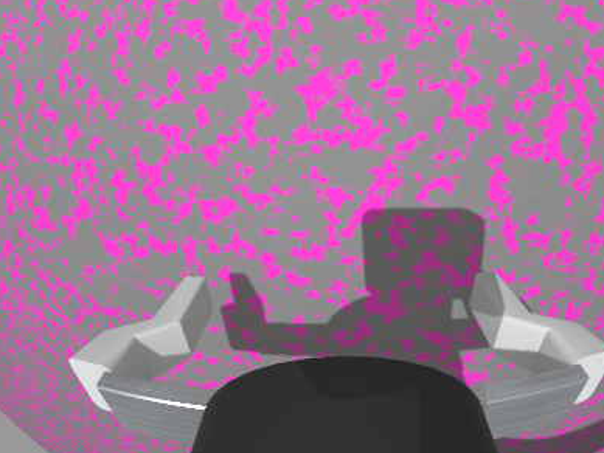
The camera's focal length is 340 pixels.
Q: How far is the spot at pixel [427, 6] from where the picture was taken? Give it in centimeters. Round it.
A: roughly 10 cm
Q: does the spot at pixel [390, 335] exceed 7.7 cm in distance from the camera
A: yes
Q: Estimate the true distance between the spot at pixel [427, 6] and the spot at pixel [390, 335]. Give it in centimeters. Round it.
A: roughly 14 cm
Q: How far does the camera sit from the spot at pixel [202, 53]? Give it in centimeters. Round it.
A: roughly 11 cm
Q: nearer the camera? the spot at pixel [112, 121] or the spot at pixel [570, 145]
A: the spot at pixel [570, 145]
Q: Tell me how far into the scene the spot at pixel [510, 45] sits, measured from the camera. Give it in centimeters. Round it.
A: roughly 10 cm
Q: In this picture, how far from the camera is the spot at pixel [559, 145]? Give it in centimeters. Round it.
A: roughly 11 cm
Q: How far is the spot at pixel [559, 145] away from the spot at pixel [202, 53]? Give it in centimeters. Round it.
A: roughly 14 cm
